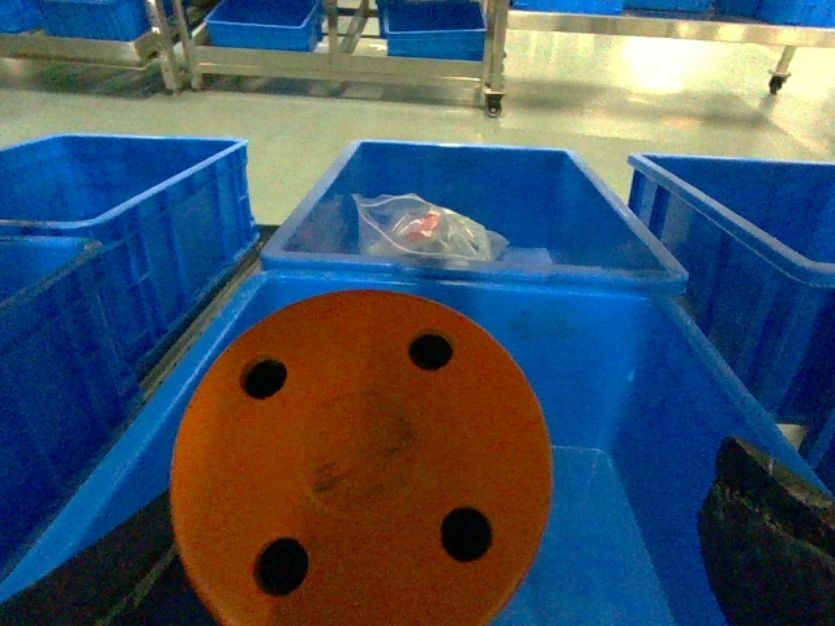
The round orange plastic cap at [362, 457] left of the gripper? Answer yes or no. yes
